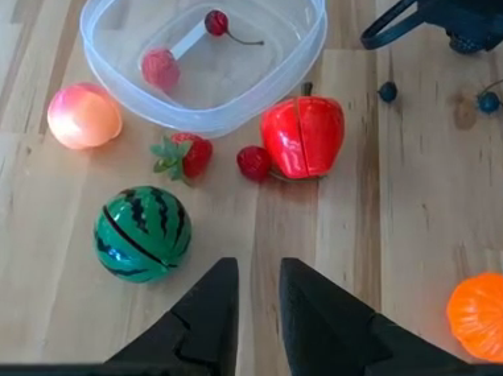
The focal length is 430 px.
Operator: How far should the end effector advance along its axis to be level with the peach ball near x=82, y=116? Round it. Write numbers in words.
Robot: twenty-two centimetres
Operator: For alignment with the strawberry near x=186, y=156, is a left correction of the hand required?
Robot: yes
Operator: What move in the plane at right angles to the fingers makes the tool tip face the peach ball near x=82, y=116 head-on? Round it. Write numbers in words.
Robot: twelve centimetres to the left, then one centimetre up
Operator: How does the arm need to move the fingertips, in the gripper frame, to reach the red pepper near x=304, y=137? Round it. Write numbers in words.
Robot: four centimetres to the right, then zero centimetres up, then eighteen centimetres forward
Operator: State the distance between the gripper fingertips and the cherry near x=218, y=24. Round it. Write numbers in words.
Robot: thirty-one centimetres
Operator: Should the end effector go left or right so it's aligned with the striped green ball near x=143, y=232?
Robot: left
